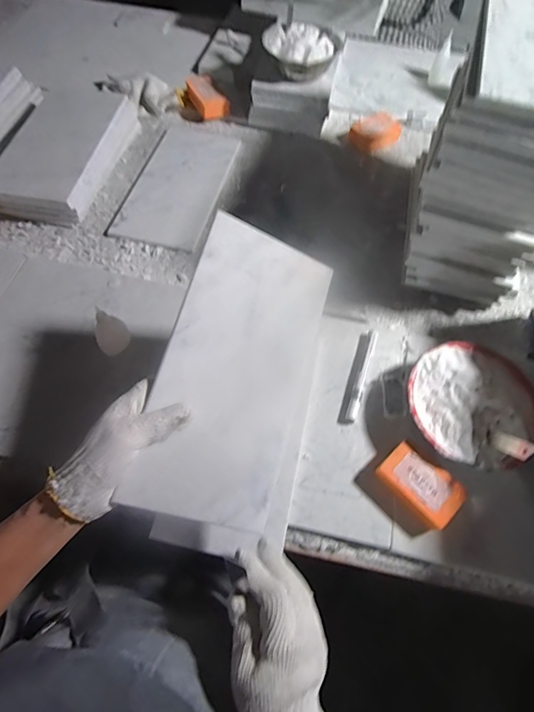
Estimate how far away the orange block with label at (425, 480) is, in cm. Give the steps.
Opposite edges: (389, 453), (454, 517)
Real size across the line of sight ≈ 11.0 cm
Size in pixels = √((454 - 389)² + (517 - 453)²) = 91 px
Focal length ≈ 400 px
Distance = focal length · real size / size in pixels = 400 · 11.0 / 91 = 48.4 cm
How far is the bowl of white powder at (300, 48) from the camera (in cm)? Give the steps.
Opposite edges: (262, 46), (339, 46)
Real size across the line of sight ≈ 14.7 cm
Size in pixels = 339 - 262 = 77 px
Distance = focal length · real size / size in pixels = 400 · 14.7 / 77 = 76.4 cm
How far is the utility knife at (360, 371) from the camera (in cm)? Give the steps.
Opposite edges: (373, 329), (349, 423)
Real size across the line of sight ≈ 13.4 cm
Size in pixels = √((373 - 349)² + (423 - 329)²) = 97 px
Distance = focal length · real size / size in pixels = 400 · 13.4 / 97 = 55.3 cm
